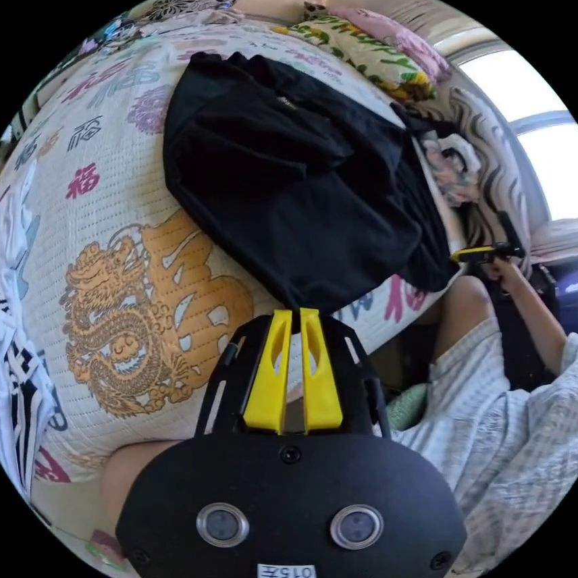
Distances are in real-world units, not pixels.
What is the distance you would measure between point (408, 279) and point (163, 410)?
0.502 meters

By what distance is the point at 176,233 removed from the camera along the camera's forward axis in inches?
8.32

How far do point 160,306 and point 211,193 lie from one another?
152 mm

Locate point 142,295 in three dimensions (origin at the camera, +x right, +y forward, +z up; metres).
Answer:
(-0.170, 0.182, -0.004)

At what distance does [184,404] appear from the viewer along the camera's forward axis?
0.180 metres

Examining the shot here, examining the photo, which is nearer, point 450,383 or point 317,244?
point 317,244

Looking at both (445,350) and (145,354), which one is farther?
(445,350)

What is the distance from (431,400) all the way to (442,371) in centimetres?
9.1

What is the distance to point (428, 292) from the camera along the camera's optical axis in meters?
0.430

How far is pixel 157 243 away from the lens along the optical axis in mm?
200

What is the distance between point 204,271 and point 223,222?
6.3 cm

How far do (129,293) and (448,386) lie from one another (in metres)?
0.638

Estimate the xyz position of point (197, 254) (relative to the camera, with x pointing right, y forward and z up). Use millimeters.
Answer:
(-112, 218, 43)

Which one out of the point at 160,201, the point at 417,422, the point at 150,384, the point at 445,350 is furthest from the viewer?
the point at 445,350

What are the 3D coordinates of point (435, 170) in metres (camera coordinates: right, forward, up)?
(0.662, 0.616, 0.566)

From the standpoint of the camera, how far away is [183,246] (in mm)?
212

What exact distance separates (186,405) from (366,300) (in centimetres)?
31.7

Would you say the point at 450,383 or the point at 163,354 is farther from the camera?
the point at 450,383

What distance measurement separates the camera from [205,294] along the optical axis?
214mm

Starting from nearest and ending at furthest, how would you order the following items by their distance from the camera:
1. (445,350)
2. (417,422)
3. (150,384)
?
1. (150,384)
2. (417,422)
3. (445,350)

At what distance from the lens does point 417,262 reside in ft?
1.278

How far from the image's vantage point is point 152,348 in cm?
17.6

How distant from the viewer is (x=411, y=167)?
0.440 m
